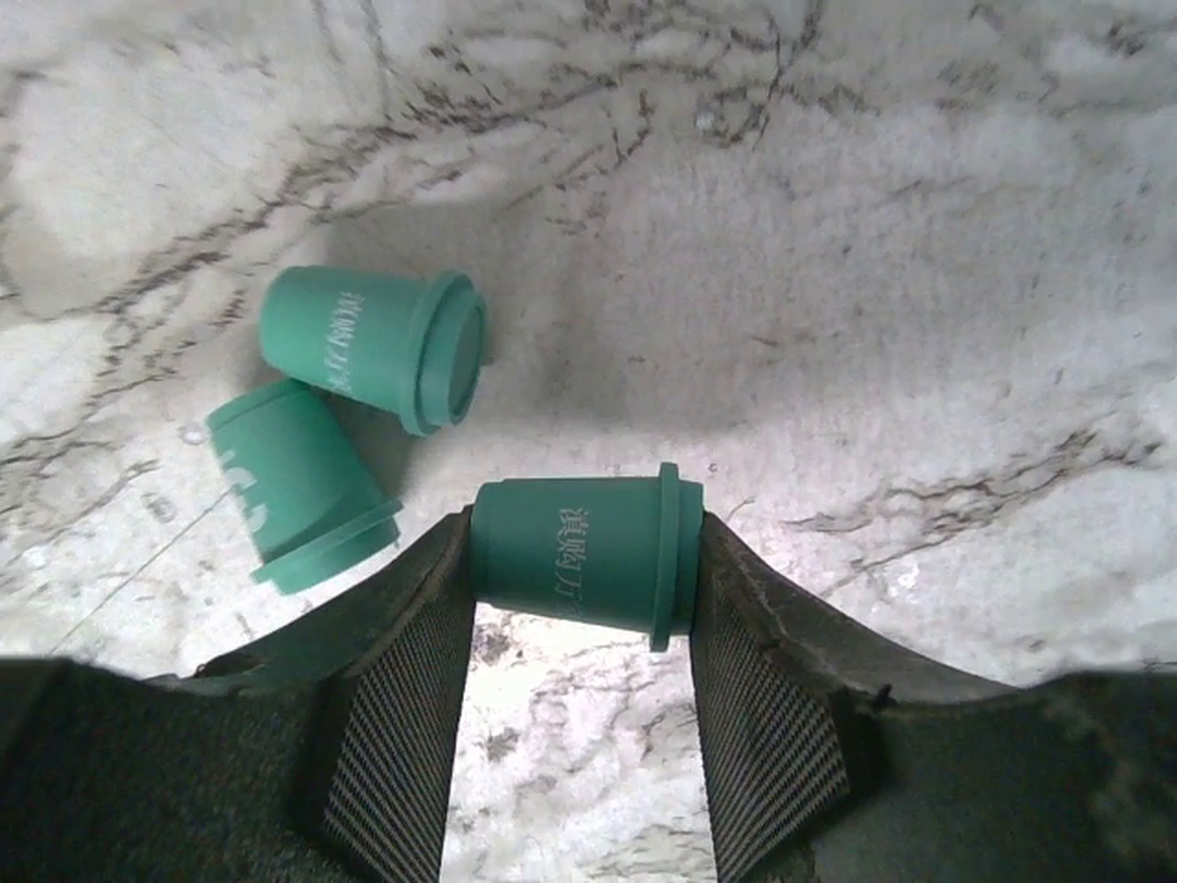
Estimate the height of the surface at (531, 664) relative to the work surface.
0.0 cm
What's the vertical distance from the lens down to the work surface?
18.0 cm
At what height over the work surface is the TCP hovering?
4.0 cm
